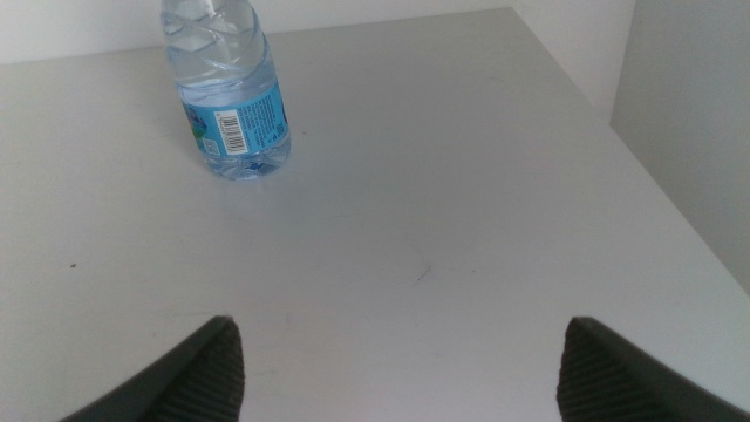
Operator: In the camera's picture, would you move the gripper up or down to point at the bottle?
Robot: Up
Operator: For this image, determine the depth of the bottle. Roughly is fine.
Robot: Approx. 34 cm
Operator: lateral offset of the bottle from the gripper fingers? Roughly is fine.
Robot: Left: 10 cm
